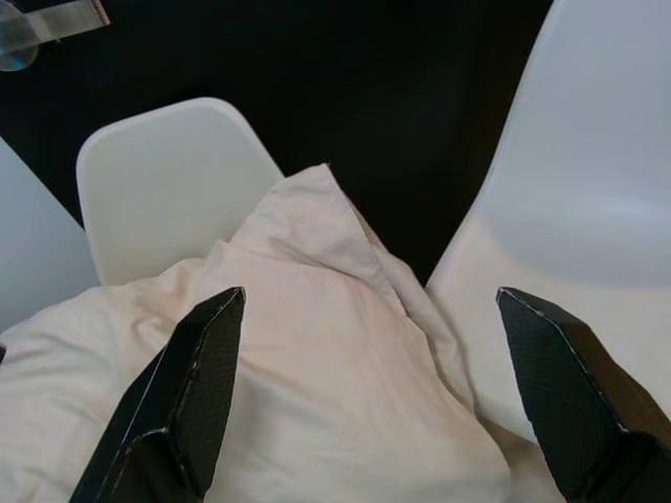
(1) Please report the distance between the lens and the pillow at (304, 346). [m]
Solution: 0.414
(2) Please report the distance between the lens and the point at (320, 487). [m]
Solution: 0.363
(3) Please report the distance between the lens and the point at (198, 439). [m]
Solution: 0.076
(4) Please report the distance between the lens and the point at (652, 458). [m]
Solution: 0.065
